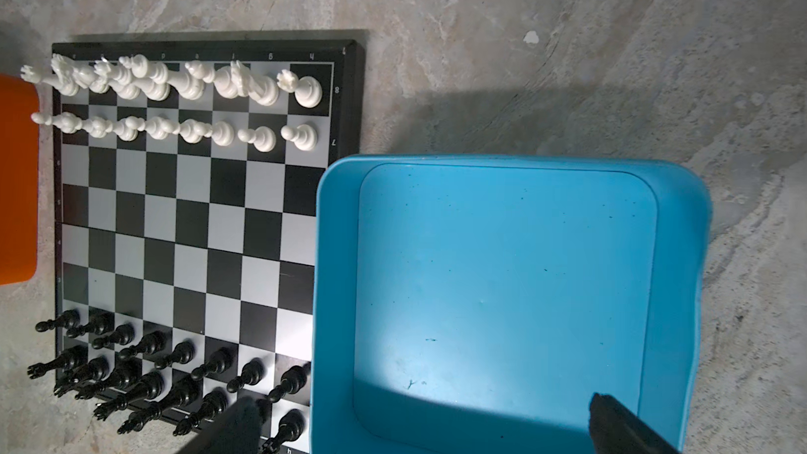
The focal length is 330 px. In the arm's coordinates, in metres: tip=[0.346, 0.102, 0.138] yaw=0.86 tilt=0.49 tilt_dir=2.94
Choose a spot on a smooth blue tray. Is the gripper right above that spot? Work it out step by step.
Smooth blue tray: pixel (509, 277)
Spot straight below the gripper: (468, 298)
Error right in the picture ≈ 0.026 m
Error up in the picture ≈ 0.014 m
Picture right, in the arm's axes = (cos(yaw), sin(yaw)) = (cos(0.86), sin(0.86)) = (0.652, 0.758)
Picture up, in the arm's axes = (-sin(yaw), cos(yaw)) = (-0.758, 0.652)
Move = error right * picture right + error up * picture up = 0.026 * (0.652, 0.758) + 0.014 * (-0.758, 0.652) = (0.006, 0.029) m
Target = tip + move = (0.346, 0.102) + (0.006, 0.029) = (0.352, 0.131) m
Distance to move = sqrt(0.006^2 + 0.029^2) = 0.030 m
Lined up (within 0.02 m)? 0.030 >= 0.02, so no
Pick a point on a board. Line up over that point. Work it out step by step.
Board: pixel (186, 225)
Spot straight below the gripper: (468, 298)
Error right in the picture ≈ -0.214 m
Error up in the picture ≈ 0.044 m
Picture right, in the arm's axes = (cos(yaw), sin(yaw)) = (cos(0.86), sin(0.86)) = (0.652, 0.758)
Picture up, in the arm's axes = (-sin(yaw), cos(yaw)) = (-0.758, 0.652)
Move = error right * picture right + error up * picture up = -0.214 * (0.652, 0.758) + 0.044 * (-0.758, 0.652) = (-0.173, -0.134) m
Target = tip + move = (0.346, 0.102) + (-0.173, -0.134) = (0.173, -0.032) m
Distance to move = sqrt((-0.173)^2 + (-0.134)^2) = 0.219 m
Lined up to begin with (within 0.02 m)? 0.219 >= 0.02, so no
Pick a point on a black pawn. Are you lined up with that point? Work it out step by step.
Black pawn: pixel (252, 374)
Spot straight below the gripper: (468, 298)
Error right in the picture ≈ -0.153 m
Error up in the picture ≈ -0.055 m
Picture right, in the arm's axes = (cos(yaw), sin(yaw)) = (cos(0.86), sin(0.86)) = (0.652, 0.758)
Picture up, in the arm's axes = (-sin(yaw), cos(yaw)) = (-0.758, 0.652)
Move = error right * picture right + error up * picture up = -0.153 * (0.652, 0.758) + (-0.055) * (-0.758, 0.652) = (-0.058, -0.152) m
Target = tip + move = (0.346, 0.102) + (-0.058, -0.152) = (0.288, -0.050) m
Distance to move = sqrt((-0.058)^2 + (-0.152)^2) = 0.163 m
Lined up (within 0.02 m)? 0.163 >= 0.02, so no
